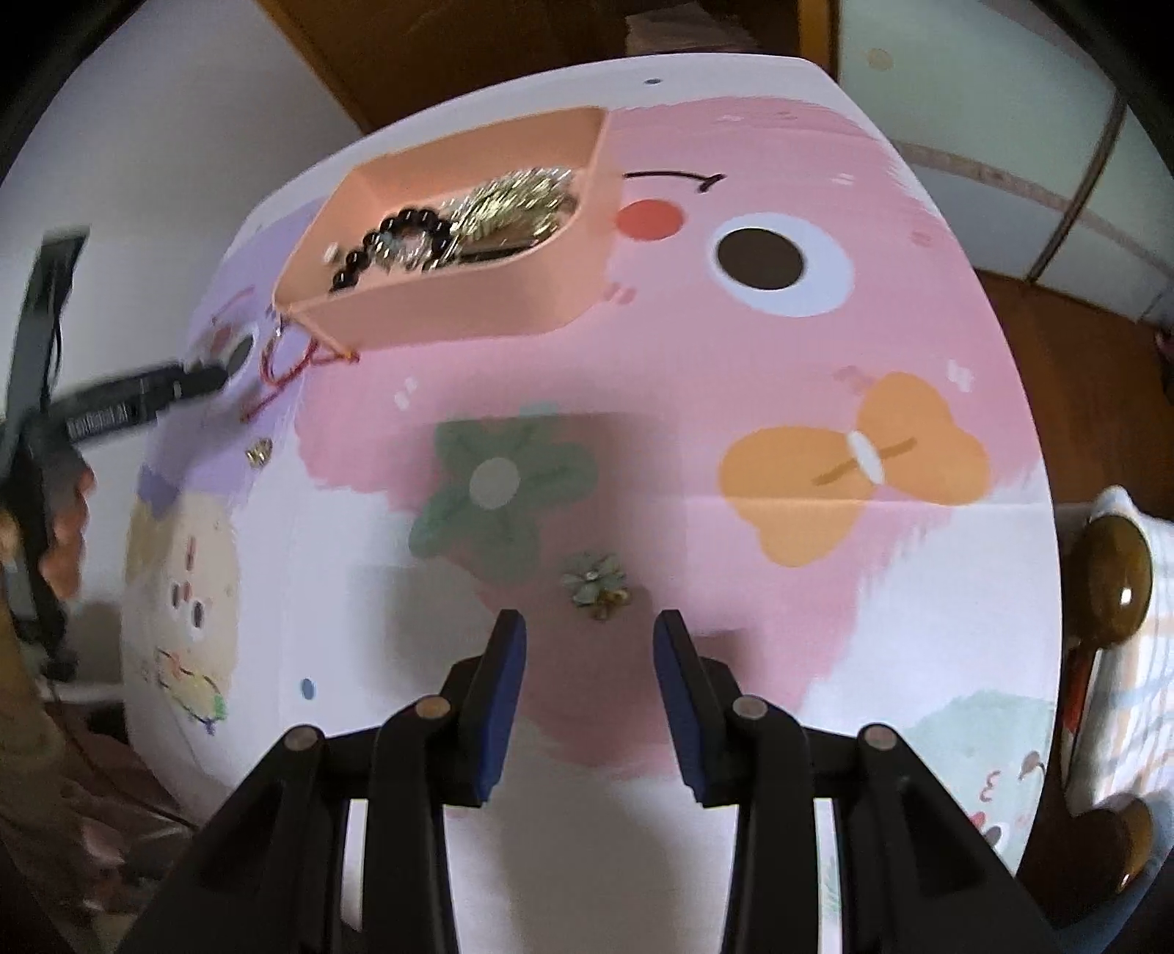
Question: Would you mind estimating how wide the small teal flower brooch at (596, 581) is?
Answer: Approx. 2.0 centimetres

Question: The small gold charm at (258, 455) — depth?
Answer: Approx. 21.4 centimetres

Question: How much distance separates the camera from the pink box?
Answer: Approx. 15.6 centimetres

